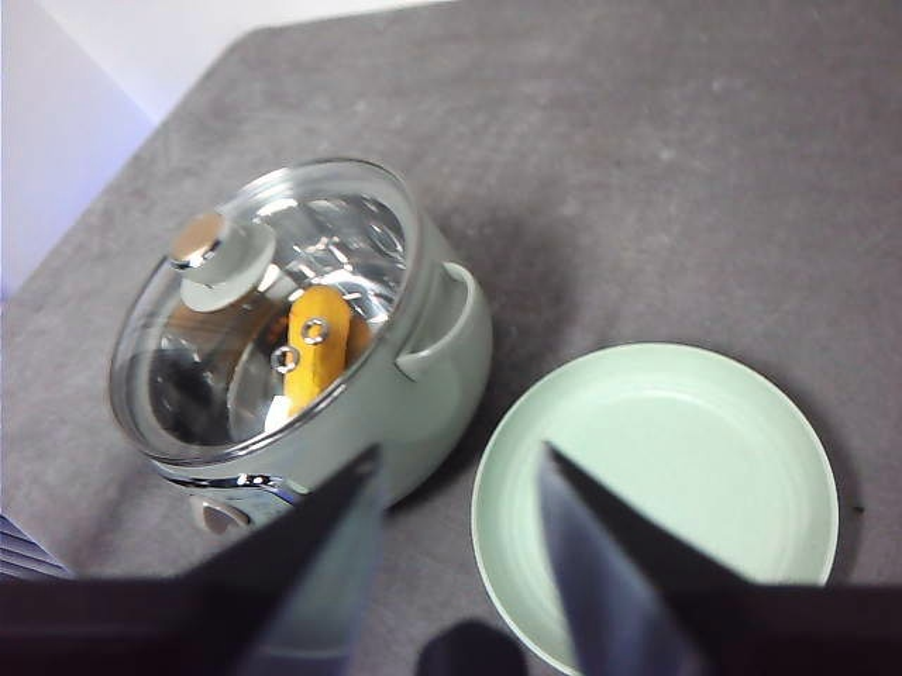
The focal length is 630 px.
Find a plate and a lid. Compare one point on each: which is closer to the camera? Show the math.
Plate: pixel (687, 433), depth ~ 38.7 cm
Lid: pixel (268, 303), depth ~ 48.7 cm
Compare the depths: 38.7 < 48.7
Closer: plate
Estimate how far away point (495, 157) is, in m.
0.619
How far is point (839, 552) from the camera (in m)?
0.326
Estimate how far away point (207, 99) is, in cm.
101.1
